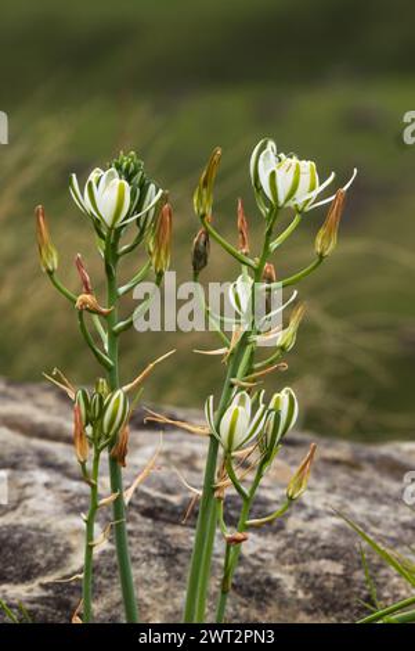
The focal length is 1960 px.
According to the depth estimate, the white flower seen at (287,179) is 62 cm from the camera.
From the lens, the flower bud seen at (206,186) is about 63 cm away.
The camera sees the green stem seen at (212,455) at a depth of 64 cm.
